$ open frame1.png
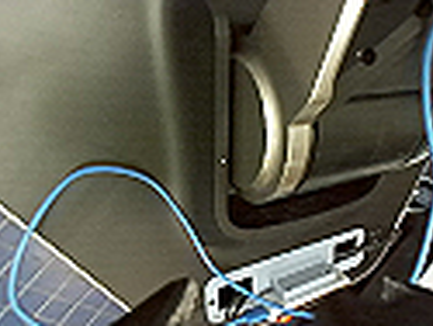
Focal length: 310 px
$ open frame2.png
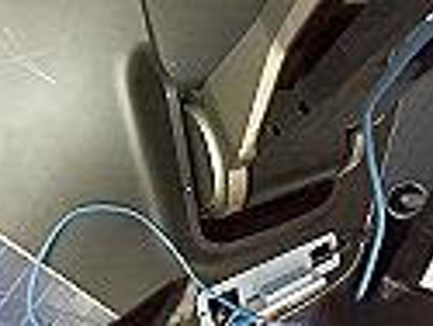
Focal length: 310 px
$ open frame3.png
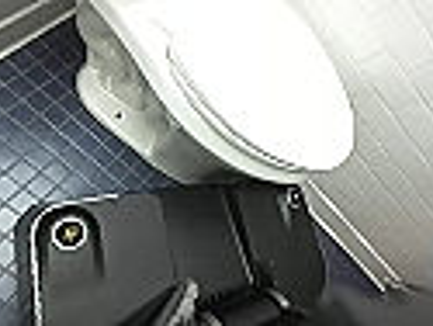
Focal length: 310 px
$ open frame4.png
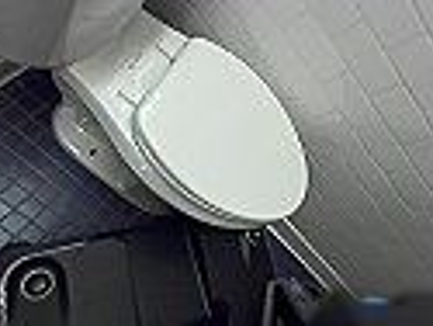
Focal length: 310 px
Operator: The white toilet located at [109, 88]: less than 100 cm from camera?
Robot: yes
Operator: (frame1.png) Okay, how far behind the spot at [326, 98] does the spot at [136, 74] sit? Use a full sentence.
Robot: The depth gap between the spot at [326, 98] and the farther spot at [136, 74] is 5.6 cm.
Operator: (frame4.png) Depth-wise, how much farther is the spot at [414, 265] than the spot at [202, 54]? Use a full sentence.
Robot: The spot at [414, 265] is farther from the camera than the spot at [202, 54] by 32.5 cm.
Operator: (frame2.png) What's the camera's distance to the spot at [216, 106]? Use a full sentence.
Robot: The distance from the camera to the spot at [216, 106] is 26.5 cm.
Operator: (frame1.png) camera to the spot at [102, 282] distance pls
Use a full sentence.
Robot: Along the camera's viewing axis, the spot at [102, 282] is 25.5 cm out.
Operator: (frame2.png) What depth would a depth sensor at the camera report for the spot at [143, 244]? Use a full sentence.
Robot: The photo places the spot at [143, 244] at a depth of 31.8 cm.
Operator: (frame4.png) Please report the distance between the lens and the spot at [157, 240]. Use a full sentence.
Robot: The distance between the camera and the spot at [157, 240] comes out to 77.2 cm.
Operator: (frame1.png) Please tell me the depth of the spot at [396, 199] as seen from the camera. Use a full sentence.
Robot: The distance between the lens and the spot at [396, 199] is 39.9 cm.
